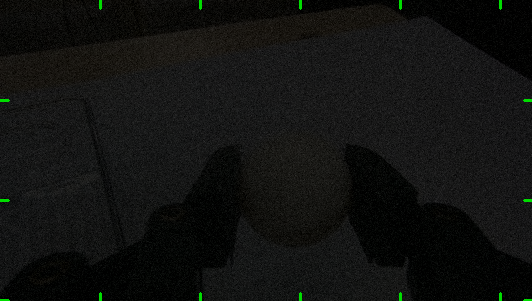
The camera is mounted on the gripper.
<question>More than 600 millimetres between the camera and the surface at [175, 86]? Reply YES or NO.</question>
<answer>NO</answer>
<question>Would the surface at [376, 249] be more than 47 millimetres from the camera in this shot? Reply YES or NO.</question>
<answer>YES</answer>
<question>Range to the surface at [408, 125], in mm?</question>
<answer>305 millimetres</answer>
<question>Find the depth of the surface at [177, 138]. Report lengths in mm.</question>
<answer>248 millimetres</answer>
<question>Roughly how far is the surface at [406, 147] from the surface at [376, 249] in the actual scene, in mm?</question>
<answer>243 millimetres</answer>
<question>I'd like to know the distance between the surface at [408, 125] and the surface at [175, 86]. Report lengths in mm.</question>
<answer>259 millimetres</answer>
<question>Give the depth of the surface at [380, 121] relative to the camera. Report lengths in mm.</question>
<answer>302 millimetres</answer>
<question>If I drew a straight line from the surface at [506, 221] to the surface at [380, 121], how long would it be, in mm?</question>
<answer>144 millimetres</answer>
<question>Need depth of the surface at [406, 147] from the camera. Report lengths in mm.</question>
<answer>283 millimetres</answer>
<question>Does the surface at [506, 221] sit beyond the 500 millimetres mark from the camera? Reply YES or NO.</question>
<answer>NO</answer>
